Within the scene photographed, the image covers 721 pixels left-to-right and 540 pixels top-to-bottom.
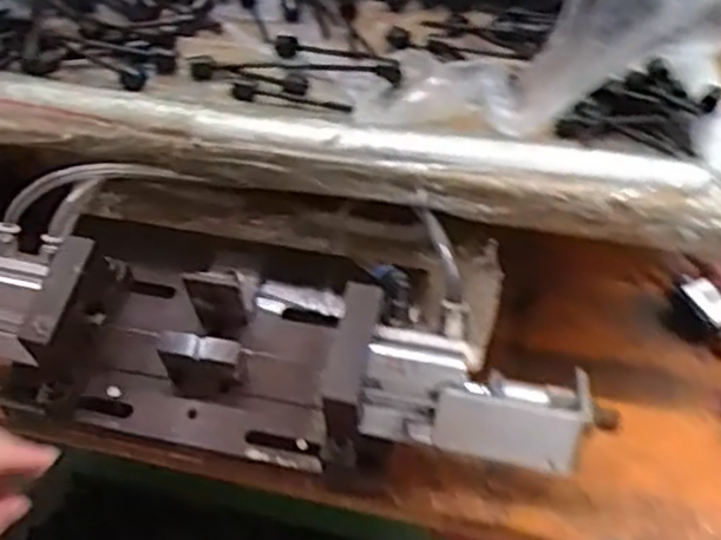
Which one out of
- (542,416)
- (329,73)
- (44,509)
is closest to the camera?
(542,416)

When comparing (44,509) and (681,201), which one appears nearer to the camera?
(681,201)

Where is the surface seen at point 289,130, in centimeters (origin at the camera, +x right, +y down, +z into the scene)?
(-4.3, -8.4, 51.7)

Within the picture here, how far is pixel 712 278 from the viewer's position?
0.63 metres

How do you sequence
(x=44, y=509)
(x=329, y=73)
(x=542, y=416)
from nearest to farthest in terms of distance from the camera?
(x=542, y=416) < (x=329, y=73) < (x=44, y=509)

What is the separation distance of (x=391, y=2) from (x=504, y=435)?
362 millimetres

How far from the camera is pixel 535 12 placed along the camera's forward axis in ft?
2.05

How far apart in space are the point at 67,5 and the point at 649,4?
0.42 m

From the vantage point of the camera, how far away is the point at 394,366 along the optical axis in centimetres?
46.9

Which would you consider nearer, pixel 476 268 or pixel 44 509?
pixel 476 268

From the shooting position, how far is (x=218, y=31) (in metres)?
0.62

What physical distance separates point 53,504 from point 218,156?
15.08 inches

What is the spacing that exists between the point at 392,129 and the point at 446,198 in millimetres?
55

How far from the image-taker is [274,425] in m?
0.51

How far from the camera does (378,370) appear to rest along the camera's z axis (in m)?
0.47

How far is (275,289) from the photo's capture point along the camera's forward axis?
22.17 inches

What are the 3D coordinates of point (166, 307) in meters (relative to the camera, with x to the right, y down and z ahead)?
(-0.127, 0.024, 0.558)

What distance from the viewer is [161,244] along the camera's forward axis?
0.59 m

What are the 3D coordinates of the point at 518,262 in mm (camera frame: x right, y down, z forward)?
(116, -6, 637)

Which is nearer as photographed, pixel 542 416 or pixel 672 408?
pixel 542 416

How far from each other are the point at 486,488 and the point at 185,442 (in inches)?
7.27

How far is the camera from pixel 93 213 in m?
0.61

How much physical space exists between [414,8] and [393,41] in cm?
8.0
